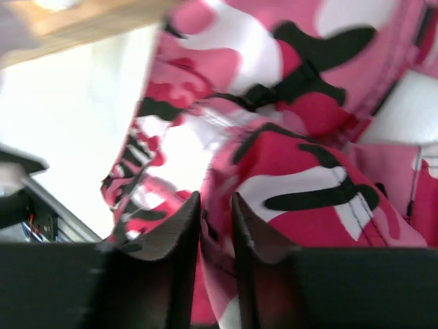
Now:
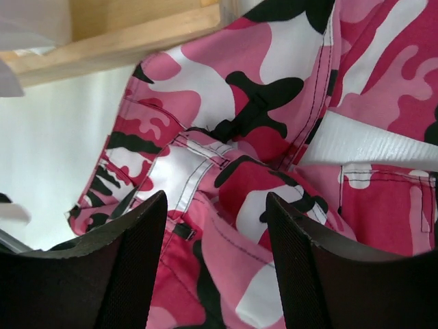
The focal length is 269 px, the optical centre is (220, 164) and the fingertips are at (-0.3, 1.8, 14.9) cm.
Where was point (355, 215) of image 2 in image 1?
[433, 213]
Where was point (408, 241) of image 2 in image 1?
out of view
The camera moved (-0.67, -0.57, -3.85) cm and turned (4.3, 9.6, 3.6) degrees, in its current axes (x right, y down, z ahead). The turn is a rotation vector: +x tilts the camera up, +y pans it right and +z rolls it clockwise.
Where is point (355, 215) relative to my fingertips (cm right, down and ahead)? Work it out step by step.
Match in image 1: (433, 213)
Lens distortion: small
With the camera's turn undone = (433, 213) rotated by (-4.3, -9.6, -3.6) degrees = (373, 217)
Shift in x = 373 - 355 = 18 px
Pixels from centre = 373 - 220 = 153 px
Depth = (focal length × move right - pixels from centre × move ahead) / shift = (269 × (-0.67) - 153 × (-3.85)) / 18 = (-180.23 - (-589.05)) / 18 = 408.82 / 18 = 22.7 cm
Right of the camera ≈ 11.6 cm
Down from the camera ≈ 4.4 cm
Offset = (right, down, depth) - fingertips = (11.6, 4.4, 22.7) - (-0.3, 1.8, 14.9) = (11.9, 2.6, 7.8) cm
Between the fingers? no
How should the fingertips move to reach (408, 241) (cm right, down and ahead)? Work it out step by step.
Match in image 1: out of view, so can't triangulate
Estimated depth ≈ 20.0 cm
Right of the camera ≈ 14.3 cm
Down from the camera ≈ 5.8 cm
Offset = (right, down, depth) - fingertips = (14.3, 5.8, 20.0) - (-0.3, 1.8, 14.9) = (14.6, 4.0, 5.1) cm
Between the fingers? no
